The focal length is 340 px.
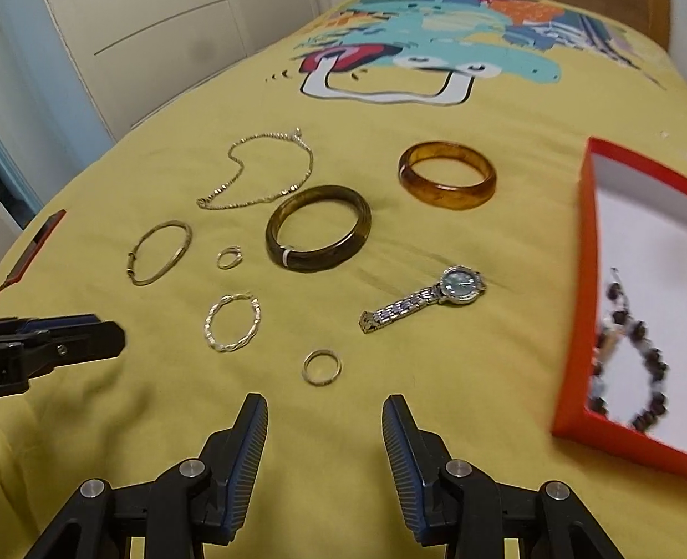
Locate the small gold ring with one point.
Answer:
[322, 367]

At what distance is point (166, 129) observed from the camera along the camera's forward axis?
0.493 meters

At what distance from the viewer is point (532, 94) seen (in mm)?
326

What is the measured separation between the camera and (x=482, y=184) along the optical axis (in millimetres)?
218

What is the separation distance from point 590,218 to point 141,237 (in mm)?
357

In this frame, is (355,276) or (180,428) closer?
(180,428)

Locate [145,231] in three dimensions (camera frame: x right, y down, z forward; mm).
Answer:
(-188, -50, 286)

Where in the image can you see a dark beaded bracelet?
[630, 364]

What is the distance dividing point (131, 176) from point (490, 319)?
469 millimetres

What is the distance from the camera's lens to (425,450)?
0.081 metres

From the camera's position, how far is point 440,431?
137mm

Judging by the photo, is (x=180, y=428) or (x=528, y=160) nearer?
(x=180, y=428)

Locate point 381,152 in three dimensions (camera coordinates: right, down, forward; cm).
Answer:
(3.3, -10.9, 27.8)

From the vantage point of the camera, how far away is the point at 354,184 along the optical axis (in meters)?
0.256

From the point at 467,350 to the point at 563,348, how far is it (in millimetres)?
53

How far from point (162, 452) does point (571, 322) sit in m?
0.237

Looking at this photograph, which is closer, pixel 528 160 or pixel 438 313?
pixel 438 313

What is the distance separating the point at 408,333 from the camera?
17.4 centimetres

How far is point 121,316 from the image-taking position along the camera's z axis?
22.5cm

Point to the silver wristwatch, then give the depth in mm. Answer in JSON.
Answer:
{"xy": [421, 298], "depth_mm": 184}
